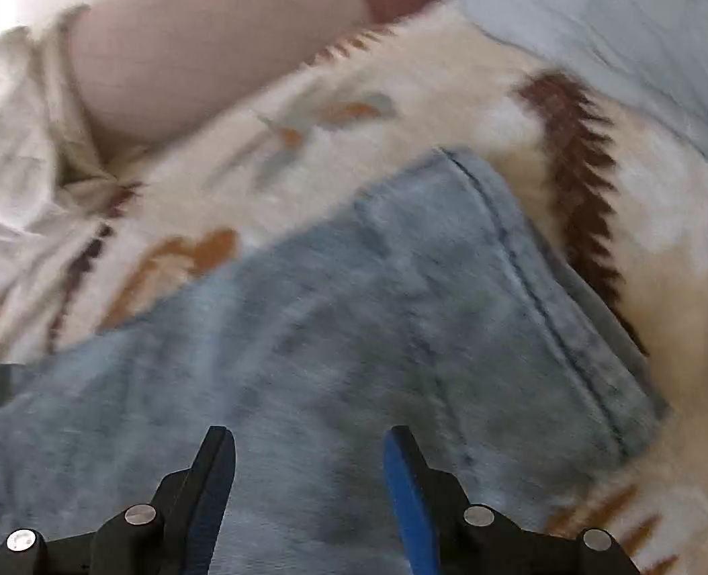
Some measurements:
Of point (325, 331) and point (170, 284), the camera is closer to point (325, 331).
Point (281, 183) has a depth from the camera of 0.27 metres.
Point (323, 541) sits 0.12 metres from the camera.
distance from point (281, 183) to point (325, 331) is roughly 0.14 metres
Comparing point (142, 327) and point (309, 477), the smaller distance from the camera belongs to point (309, 477).
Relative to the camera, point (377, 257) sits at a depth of 0.18 metres.
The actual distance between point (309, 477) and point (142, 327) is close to 0.14 metres.
